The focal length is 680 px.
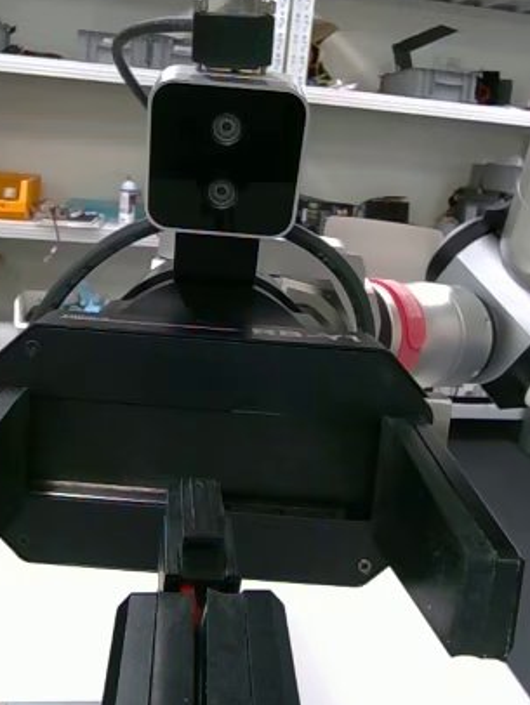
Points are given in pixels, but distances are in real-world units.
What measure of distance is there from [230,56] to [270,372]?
0.279ft

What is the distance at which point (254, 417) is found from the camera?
6.88 inches

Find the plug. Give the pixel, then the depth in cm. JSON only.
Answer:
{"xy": [198, 540], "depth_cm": 12.2}

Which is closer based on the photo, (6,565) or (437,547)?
(437,547)

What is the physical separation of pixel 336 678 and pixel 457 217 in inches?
112.59

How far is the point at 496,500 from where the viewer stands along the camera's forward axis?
259.5 cm

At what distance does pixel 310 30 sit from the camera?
8.369 feet

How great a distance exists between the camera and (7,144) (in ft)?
9.21

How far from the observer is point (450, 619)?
133 mm

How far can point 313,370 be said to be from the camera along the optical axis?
0.566 ft

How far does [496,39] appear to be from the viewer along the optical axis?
306.9cm

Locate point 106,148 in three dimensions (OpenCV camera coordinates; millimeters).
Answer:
(-692, -895, 2895)

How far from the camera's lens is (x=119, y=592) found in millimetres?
706

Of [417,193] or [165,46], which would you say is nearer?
[165,46]

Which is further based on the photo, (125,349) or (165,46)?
(165,46)

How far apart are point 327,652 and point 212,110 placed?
1.989ft

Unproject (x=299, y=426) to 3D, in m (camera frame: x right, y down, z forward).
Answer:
(0.009, 0.019, 0.176)

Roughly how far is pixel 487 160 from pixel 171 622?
11.507 ft
